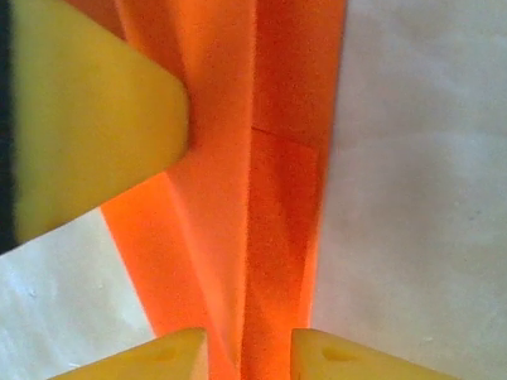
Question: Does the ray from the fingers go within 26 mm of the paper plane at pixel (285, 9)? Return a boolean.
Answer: false

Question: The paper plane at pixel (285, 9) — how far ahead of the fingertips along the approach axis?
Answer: 1.0 in along the approach axis.

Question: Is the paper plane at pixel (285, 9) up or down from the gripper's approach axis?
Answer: Go up.

